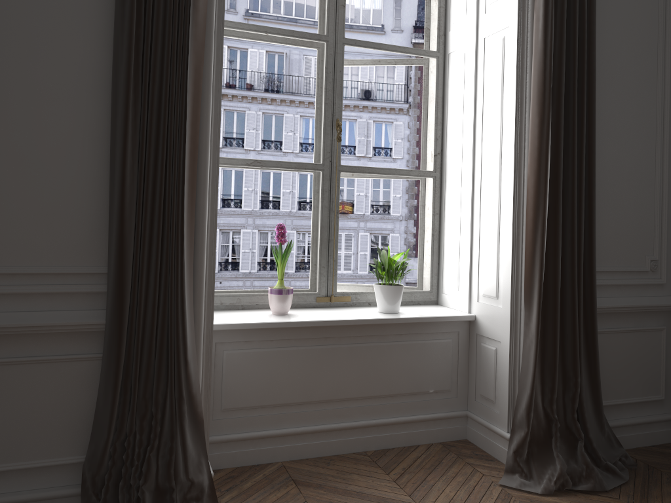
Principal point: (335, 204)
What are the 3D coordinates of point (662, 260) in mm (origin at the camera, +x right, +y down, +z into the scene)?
(1850, 319, 3273)

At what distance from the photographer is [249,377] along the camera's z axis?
2.80 metres

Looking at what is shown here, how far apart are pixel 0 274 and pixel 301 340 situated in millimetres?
1380

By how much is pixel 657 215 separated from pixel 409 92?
11.8 ft

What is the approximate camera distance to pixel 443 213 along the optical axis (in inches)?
139

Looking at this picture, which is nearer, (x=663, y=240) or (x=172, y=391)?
(x=172, y=391)

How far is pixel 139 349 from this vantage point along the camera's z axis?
7.17ft

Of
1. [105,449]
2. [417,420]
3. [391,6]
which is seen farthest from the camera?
[391,6]

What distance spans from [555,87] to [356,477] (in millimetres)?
2103

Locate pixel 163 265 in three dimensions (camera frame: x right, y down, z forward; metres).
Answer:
(-0.67, 0.24, 2.25)

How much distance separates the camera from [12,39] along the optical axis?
7.06 feet

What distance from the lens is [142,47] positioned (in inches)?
88.8

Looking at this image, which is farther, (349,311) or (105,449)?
(349,311)

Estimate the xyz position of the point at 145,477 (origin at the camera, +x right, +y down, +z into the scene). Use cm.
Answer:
(-69, 99, 210)

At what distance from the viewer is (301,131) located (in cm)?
623

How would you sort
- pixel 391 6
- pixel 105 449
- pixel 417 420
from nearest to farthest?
1. pixel 105 449
2. pixel 417 420
3. pixel 391 6

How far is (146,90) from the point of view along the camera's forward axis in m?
2.23

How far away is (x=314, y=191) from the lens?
3409 millimetres

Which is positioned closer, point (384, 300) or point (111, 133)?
point (111, 133)

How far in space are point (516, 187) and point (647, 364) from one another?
51.7 inches

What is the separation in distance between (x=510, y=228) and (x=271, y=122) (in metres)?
3.69

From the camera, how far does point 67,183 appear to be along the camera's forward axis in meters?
2.21

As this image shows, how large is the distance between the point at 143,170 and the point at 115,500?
1.21m
